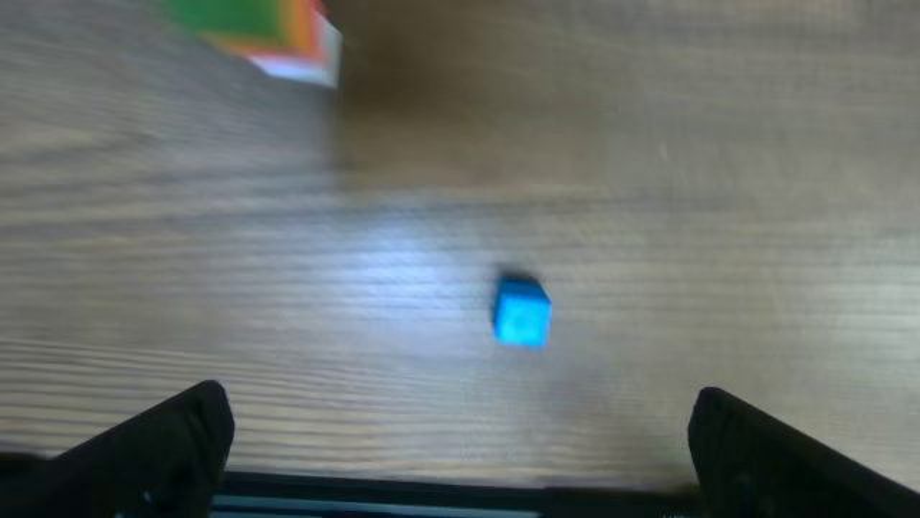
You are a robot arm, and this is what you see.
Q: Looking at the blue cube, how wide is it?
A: roughly 1.1 inches
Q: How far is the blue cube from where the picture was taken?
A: roughly 9.7 inches
